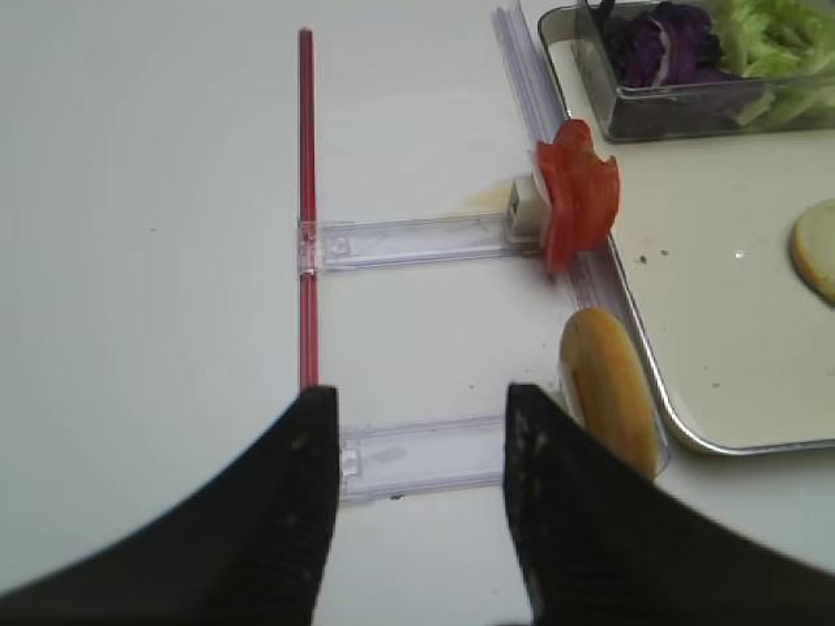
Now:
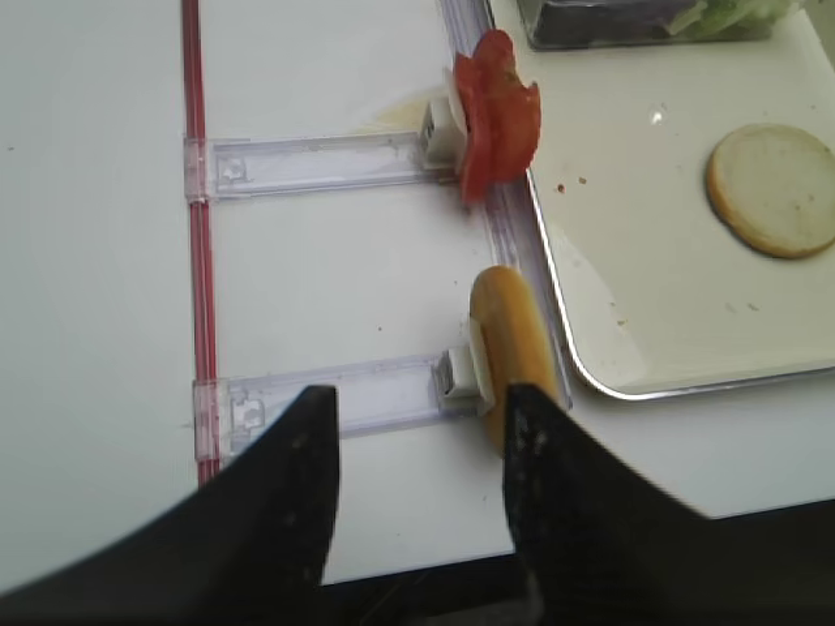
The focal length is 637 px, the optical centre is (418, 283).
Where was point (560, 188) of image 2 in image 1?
[642, 259]
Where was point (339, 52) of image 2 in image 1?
[432, 150]
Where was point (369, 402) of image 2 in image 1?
[463, 456]
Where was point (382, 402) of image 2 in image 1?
[475, 456]
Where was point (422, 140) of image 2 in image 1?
[507, 217]
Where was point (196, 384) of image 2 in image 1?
hidden
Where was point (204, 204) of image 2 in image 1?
[313, 275]
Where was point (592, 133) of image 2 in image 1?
[671, 211]
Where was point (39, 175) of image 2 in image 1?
[176, 253]
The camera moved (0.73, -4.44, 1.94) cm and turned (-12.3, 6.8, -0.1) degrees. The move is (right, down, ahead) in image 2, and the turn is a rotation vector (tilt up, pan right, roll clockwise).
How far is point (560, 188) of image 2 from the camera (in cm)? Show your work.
In image 1: (642, 259)
Lens distortion: small
Without the rotation = (642, 259) rotated by (12.3, -6.8, 0.1) degrees = (566, 122)
Parallax in y = 122 - 188 = -66 px
Pixels from centre = 122 - 283 = -161 px
Depth = (focal length × move down - pixels from centre × move ahead) / parallax = (637 × (-4.44) - (-161) × 1.94) / (-66) = (-2828.28 - (-312.34)) / (-66) = -2515.94 / (-66) = 38.1 cm
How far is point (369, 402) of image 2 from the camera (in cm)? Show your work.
In image 1: (463, 456)
Lens distortion: small
Without the rotation = (463, 456) rotated by (12.3, -6.8, 0.1) degrees = (387, 315)
Parallax in y = 315 - 402 = -87 px
Pixels from centre = 315 - 283 = 32 px
Depth = (focal length × move down - pixels from centre × move ahead) / parallax = (637 × (-4.44) - 32 × 1.94) / (-87) = (-2828.28 - 62.08) / (-87) = -2890.36 / (-87) = 33.2 cm
